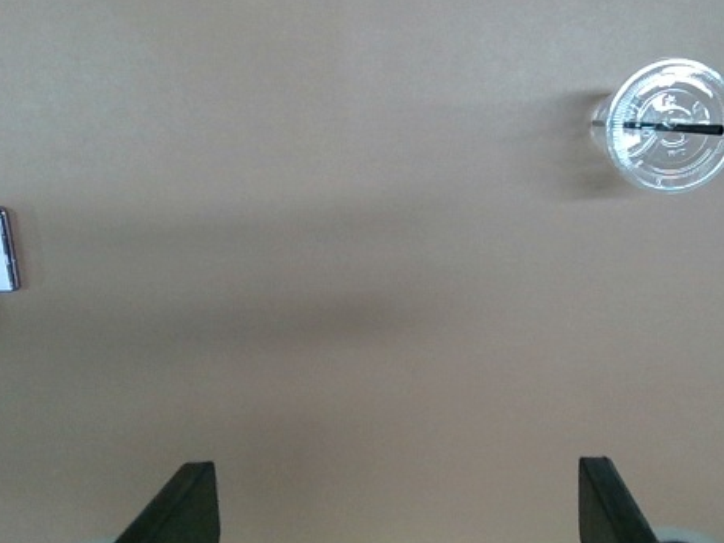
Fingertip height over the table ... 449 mm.
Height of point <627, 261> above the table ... 0 mm.
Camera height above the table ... 597 mm.
